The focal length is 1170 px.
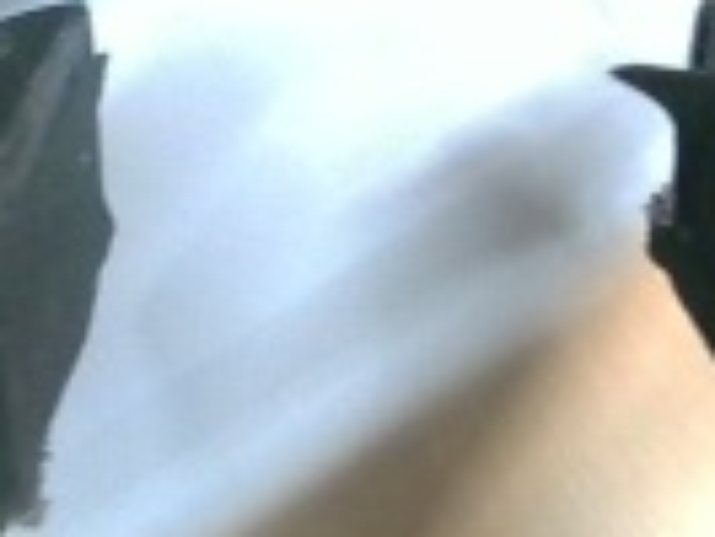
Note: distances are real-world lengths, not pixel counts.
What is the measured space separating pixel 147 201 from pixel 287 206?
15mm

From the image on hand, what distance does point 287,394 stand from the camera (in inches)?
4.57

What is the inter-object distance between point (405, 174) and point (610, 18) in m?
0.031

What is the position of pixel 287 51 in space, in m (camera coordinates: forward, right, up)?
(0.128, -0.008, 0.024)

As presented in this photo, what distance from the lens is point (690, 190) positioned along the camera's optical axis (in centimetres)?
9.7

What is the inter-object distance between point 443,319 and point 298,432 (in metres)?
0.019

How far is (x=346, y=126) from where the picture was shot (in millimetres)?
126

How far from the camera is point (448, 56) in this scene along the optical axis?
0.425 feet

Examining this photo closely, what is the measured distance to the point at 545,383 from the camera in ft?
0.404

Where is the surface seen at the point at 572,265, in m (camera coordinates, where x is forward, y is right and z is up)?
(0.125, 0.023, 0.001)

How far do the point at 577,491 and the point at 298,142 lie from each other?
46 millimetres

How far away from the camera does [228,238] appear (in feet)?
0.396

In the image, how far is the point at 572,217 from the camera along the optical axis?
0.125 metres

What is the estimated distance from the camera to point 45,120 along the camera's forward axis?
8.2cm

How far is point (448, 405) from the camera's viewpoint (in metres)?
0.121

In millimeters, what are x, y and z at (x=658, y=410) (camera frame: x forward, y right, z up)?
(124, 31, -14)

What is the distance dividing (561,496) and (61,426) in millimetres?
50
